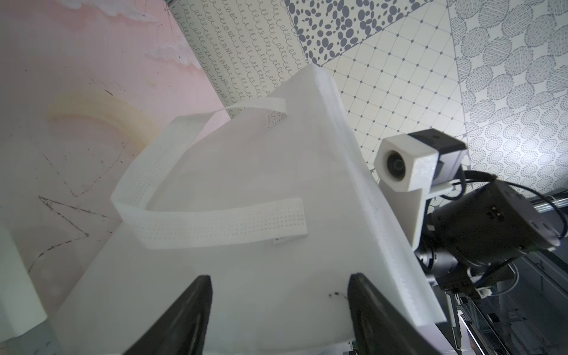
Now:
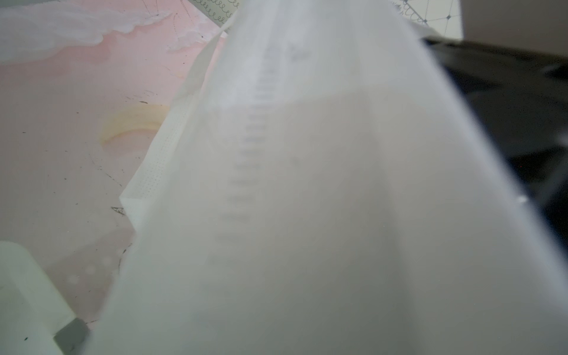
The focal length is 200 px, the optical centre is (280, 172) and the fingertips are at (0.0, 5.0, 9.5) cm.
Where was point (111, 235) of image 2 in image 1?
[31, 229]
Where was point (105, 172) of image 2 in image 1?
[42, 151]
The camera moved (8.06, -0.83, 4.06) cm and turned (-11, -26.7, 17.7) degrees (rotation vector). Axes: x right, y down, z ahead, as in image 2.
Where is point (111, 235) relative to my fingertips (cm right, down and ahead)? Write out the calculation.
Same point in image 1: (31, 229)
Lens distortion: small
With the camera's turn undone = (31, 229) rotated by (11, 26.7, -17.7) degrees = (206, 215)
Shift in x = 206 − 111 = 95 px
Pixels from centre = 206 − 280 = -74 px
Depth = (focal length × move right − pixels from centre × move ahead) ÷ shift = (200 × 8.06 − (-74) × 4.06) ÷ 95 = (1612 − (-300.44)) ÷ 95 = 1912.44 ÷ 95 = 20.1 cm
Right of the camera ≈ -17.1 cm
Down from the camera ≈ 5.9 cm
From the fingertips = (right, down, depth) − fingertips = (-17.1, 5.9, 20.1) − (0.0, 5.0, 9.5) = (-17.1, 0.9, 10.6) cm
Is that point where the fingertips would close? no
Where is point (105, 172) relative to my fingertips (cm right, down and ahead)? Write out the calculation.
Same point in image 1: (42, 151)
Lens distortion: small
With the camera's turn undone = (42, 151) rotated by (11, 26.7, -17.7) degrees = (191, 164)
Shift in x = 191 − 105 = 86 px
Pixels from centre = 191 − 280 = -89 px
Depth = (focal length × move right − pixels from centre × move ahead) ÷ shift = (200 × 8.06 − (-89) × 4.06) ÷ 86 = (1612 − (-361.34)) ÷ 86 = 1973.34 ÷ 86 = 22.9 cm
Right of the camera = (x − centre x) × depth ÷ focal length = (105 − 280) × 22.9 ÷ 200 = -20.0 cm
Down from the camera = (y − centre y) × depth ÷ focal length = (172 − 172) × 22.9 ÷ 200 = 0.0 cm
From the fingertips = (right, down, depth) − fingertips = (-20.0, 0.0, 22.9) − (0.0, 5.0, 9.5) = (-20.0, -5.0, 13.4) cm
Is that point where the fingertips would close? no
